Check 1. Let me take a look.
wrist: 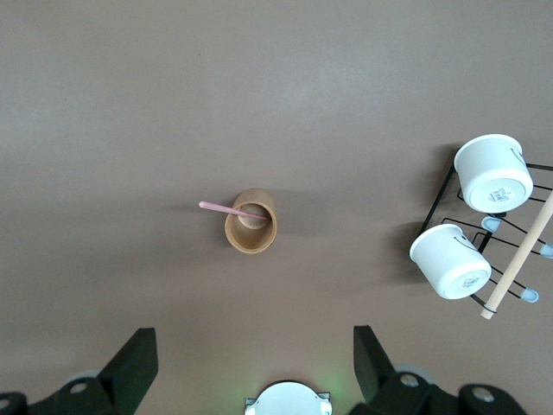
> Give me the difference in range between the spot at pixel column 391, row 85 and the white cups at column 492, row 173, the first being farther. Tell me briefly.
Approximately 0.112 m.
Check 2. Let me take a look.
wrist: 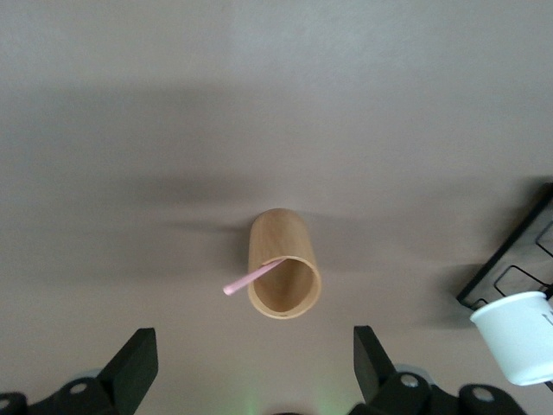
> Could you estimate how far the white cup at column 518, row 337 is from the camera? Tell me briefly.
Approximately 0.392 m.
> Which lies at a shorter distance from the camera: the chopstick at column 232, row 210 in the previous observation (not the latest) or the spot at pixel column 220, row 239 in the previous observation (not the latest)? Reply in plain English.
Should be the chopstick at column 232, row 210 in the previous observation (not the latest).
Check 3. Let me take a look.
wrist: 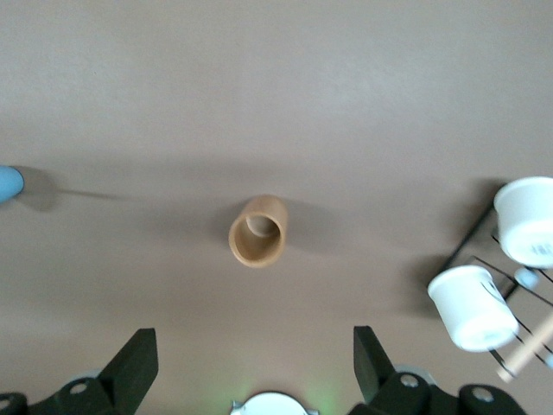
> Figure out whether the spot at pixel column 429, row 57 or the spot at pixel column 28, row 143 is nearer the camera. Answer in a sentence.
The spot at pixel column 429, row 57 sits closer.
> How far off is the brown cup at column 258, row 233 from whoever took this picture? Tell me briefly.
Roughly 0.581 m from the viewpoint.
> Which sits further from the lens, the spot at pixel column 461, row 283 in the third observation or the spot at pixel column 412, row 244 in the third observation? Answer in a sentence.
The more distant is the spot at pixel column 412, row 244 in the third observation.
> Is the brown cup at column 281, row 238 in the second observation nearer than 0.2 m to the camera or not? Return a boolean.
false
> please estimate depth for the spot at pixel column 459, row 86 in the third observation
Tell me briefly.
0.514 m, roughly.
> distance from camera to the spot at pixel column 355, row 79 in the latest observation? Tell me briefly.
Close to 0.524 m.
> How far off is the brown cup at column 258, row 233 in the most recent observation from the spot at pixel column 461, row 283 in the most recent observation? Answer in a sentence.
They're about 0.323 m apart.
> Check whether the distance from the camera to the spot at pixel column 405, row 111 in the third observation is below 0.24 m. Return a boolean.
false
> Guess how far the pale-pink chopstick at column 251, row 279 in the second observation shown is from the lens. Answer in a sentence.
It's about 0.335 m away.
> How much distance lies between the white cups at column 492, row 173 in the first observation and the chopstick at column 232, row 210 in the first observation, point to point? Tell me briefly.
Roughly 0.377 m in a straight line.
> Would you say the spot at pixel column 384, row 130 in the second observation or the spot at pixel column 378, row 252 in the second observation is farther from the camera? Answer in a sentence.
That's the spot at pixel column 378, row 252 in the second observation.
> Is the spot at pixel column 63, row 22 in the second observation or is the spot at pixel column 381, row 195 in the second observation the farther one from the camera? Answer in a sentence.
The spot at pixel column 381, row 195 in the second observation is the farther one.
